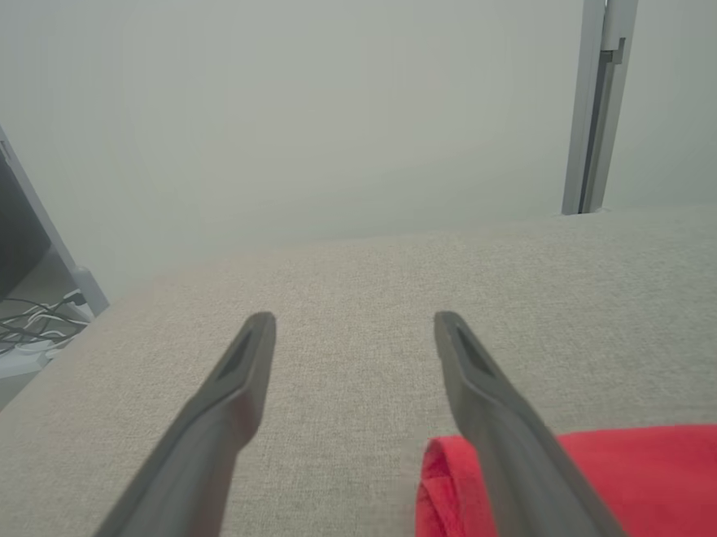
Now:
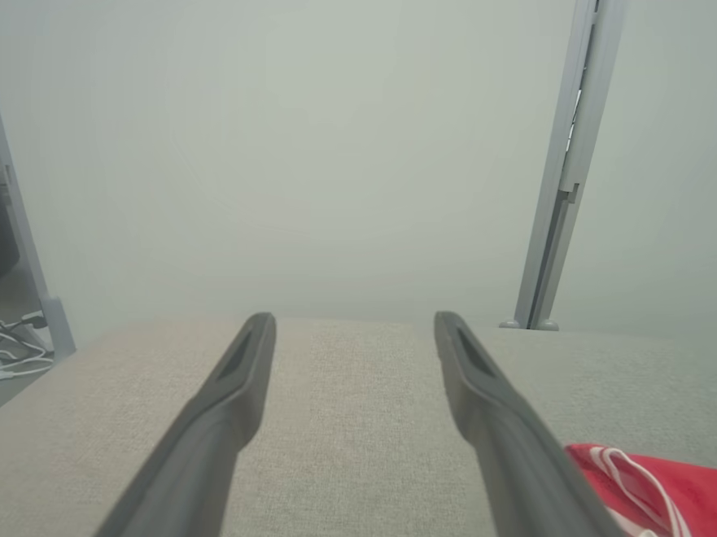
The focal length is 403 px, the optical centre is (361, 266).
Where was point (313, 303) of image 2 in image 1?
[341, 231]
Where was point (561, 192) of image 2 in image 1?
[604, 52]
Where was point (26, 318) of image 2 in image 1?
[67, 297]
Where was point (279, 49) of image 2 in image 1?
out of view
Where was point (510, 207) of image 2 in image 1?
[546, 81]
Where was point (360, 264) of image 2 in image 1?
[384, 178]
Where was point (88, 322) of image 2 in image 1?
[121, 287]
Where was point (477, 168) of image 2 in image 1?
[501, 40]
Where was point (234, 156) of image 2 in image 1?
[226, 80]
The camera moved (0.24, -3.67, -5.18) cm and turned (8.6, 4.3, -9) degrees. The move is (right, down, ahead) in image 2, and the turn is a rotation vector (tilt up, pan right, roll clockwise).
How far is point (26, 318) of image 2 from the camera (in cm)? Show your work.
Same point in image 1: (67, 297)
Lens distortion: too large to triangulate
Estimated depth ≈ 116.1 cm
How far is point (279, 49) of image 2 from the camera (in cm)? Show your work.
Same point in image 1: out of view, so can't triangulate
Estimated depth ≈ 61.9 cm
